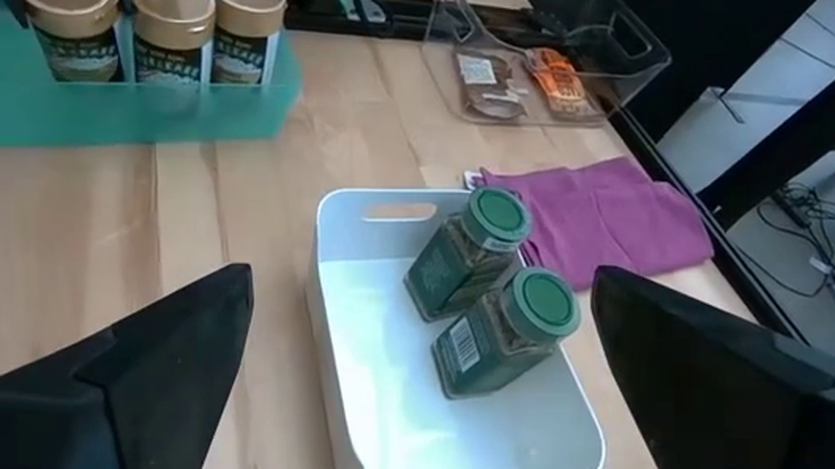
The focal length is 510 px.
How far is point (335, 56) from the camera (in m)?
0.575
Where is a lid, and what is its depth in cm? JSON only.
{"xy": [540, 303], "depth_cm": 28.8}
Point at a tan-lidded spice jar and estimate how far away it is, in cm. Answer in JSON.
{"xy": [175, 10], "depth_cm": 37.2}
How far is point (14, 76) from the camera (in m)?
0.427
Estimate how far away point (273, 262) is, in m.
0.386
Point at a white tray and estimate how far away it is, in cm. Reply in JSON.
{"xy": [408, 431], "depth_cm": 33.1}
